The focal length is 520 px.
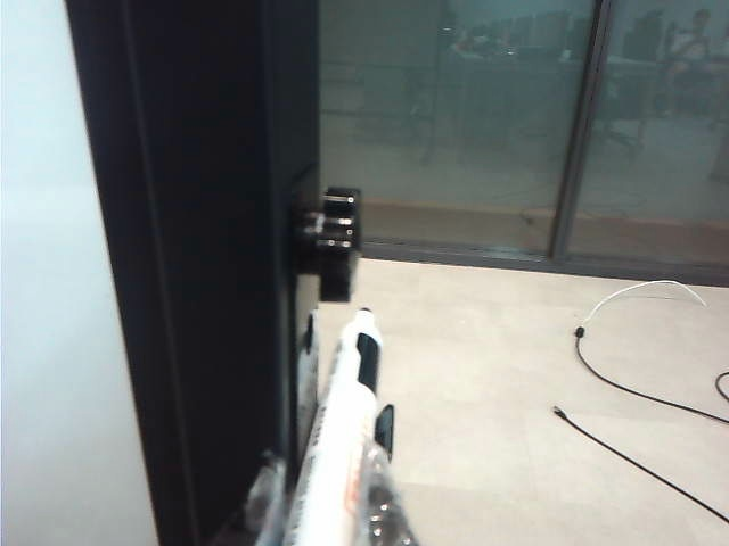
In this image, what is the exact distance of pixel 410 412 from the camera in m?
1.381

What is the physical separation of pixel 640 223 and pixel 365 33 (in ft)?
4.295

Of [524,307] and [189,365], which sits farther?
[524,307]

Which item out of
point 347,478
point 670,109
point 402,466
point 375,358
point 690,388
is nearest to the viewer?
point 347,478

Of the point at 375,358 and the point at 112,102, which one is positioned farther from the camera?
the point at 375,358

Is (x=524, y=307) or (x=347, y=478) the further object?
(x=524, y=307)

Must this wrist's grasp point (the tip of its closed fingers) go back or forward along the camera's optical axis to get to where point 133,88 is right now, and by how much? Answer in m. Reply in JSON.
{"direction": "back", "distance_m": 0.023}

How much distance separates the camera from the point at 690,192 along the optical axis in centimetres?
203.8

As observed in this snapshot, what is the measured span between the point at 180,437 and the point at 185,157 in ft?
0.185

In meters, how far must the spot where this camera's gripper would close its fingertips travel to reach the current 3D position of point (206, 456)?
0.024

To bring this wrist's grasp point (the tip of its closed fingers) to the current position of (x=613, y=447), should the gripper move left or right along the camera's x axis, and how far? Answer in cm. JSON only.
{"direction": "right", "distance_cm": 61.9}

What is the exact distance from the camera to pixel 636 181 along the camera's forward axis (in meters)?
2.022

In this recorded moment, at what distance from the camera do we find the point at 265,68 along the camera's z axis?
70 mm

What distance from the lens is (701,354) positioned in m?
1.752

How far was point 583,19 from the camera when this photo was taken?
69.97 inches

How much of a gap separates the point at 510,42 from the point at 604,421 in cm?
127.9

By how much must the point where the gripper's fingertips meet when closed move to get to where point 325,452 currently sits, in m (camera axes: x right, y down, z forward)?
(-0.001, 0.001, 0.012)

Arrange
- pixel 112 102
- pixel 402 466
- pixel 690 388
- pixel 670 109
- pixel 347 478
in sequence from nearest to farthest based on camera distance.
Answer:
pixel 112 102
pixel 347 478
pixel 402 466
pixel 690 388
pixel 670 109

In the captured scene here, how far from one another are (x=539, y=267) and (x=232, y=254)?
223.8 centimetres

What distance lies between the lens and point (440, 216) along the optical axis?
6.895 feet

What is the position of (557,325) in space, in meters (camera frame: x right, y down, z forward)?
(0.662, 0.194, 1.842)

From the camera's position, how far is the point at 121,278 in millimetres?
93

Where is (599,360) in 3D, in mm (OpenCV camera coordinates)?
(732, 284, 1665)

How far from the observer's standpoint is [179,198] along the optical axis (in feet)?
0.257

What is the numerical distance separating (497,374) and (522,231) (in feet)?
2.547

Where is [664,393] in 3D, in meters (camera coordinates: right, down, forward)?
(0.868, 0.360, 1.539)

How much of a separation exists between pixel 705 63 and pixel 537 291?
99.7 cm
